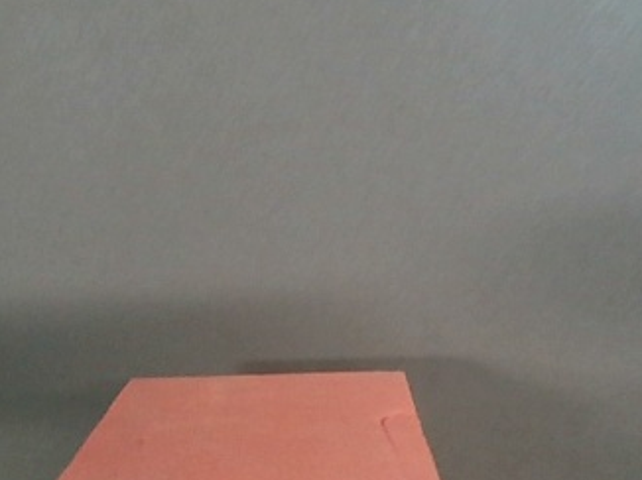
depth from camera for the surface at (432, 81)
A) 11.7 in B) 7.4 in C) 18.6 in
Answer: B
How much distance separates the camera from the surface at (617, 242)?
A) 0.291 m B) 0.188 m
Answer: B
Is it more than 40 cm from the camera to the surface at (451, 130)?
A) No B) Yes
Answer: A
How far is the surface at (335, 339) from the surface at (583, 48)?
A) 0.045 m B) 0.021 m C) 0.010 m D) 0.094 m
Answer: D
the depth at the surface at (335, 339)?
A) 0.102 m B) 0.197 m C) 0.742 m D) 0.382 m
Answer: B
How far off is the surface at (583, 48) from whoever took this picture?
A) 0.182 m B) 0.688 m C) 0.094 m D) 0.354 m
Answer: A
